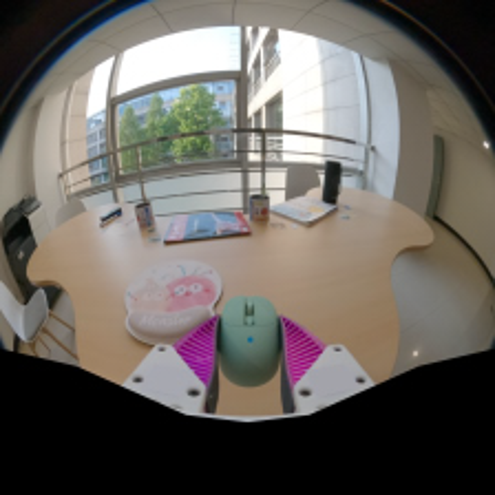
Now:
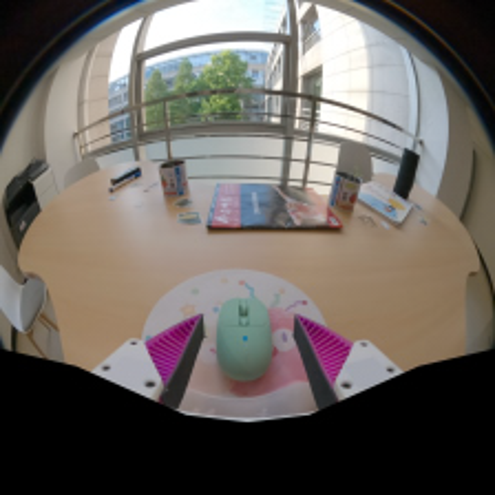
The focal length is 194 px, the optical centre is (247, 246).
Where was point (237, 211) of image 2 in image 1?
[183, 231]
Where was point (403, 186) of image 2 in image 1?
[328, 194]
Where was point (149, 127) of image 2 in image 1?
[124, 170]
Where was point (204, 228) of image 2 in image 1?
[162, 243]
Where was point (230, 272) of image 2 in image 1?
[173, 262]
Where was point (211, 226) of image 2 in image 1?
[166, 241]
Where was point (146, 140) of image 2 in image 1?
[124, 182]
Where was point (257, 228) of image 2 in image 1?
[193, 239]
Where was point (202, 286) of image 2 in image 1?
[157, 269]
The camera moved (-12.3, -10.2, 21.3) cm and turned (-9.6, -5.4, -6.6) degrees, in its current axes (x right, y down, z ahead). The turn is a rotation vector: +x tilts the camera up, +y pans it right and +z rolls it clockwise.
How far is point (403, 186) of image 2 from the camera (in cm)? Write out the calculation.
In image 1: (328, 194)
Lens distortion: too large to triangulate
Estimated depth ≈ 54.9 cm
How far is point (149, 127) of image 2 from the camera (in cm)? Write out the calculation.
In image 1: (124, 170)
Lens distortion: too large to triangulate
Estimated depth ≈ 150.1 cm
